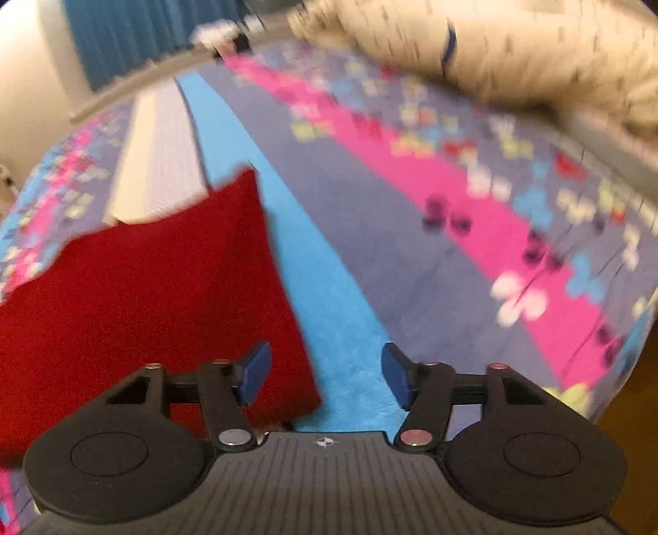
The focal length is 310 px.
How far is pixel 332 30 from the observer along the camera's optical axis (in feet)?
3.362

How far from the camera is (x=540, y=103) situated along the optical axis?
48.8 centimetres

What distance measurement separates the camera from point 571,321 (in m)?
0.244

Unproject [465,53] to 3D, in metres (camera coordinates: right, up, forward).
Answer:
(0.292, 0.465, 0.471)

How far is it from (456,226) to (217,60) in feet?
6.338

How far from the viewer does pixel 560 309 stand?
254 mm

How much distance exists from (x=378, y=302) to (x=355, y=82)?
2.303 ft

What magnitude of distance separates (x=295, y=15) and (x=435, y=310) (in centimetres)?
154.5

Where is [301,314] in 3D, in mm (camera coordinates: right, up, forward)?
(-23, -36, 283)

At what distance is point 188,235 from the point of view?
323 millimetres

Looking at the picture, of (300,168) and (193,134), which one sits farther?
(193,134)

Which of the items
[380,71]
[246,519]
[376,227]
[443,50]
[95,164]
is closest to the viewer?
[246,519]

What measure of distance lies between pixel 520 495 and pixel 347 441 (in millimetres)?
37

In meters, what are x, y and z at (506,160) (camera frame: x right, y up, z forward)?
(0.296, 0.189, 0.420)

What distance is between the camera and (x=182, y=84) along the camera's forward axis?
3.323 ft

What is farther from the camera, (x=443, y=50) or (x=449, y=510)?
(x=443, y=50)

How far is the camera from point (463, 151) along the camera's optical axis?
1.461 ft

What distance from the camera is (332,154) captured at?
46.6cm

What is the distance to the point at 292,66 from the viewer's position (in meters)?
0.911

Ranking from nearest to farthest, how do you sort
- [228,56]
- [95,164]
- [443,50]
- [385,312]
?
[385,312] < [443,50] < [95,164] < [228,56]

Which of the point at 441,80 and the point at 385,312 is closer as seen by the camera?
the point at 385,312

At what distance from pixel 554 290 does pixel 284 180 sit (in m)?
0.380

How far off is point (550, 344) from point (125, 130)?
1153 millimetres
